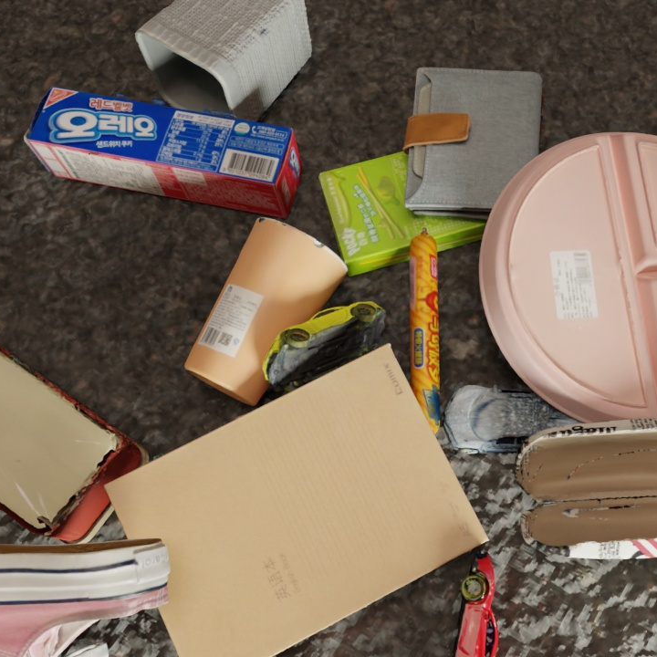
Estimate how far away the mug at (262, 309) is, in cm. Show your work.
Edges: (307, 233), (226, 394)
Actual size ≈ 13.2 cm
Apparent size = √((307 - 226)² + (394 - 233)²) = 180 px
Focal length ≈ 840 px
Distance = focal length · actual size / apparent size = 840 · 13.2 / 180 = 61.6 cm
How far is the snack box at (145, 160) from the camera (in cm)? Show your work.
Edges: (31, 125), (299, 174)
Actual size ≈ 22.0 cm
Apparent size = √((299 - 31)² + (174 - 125)²) = 272 px
Distance = focal length · actual size / apparent size = 840 · 22.0 / 272 = 67.9 cm
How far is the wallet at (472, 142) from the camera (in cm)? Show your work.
Edges: (472, 69), (472, 217)
Actual size ≈ 11.6 cm
Apparent size = 217 - 69 = 148 px
Distance = focal length · actual size / apparent size = 840 · 11.6 / 148 = 65.8 cm
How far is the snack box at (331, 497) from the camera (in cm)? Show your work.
Edges: (295, 398), (295, 594)
Actual size ≈ 13.7 cm
Apparent size = 594 - 398 = 196 px
Distance = focal length · actual size / apparent size = 840 · 13.7 / 196 = 58.7 cm
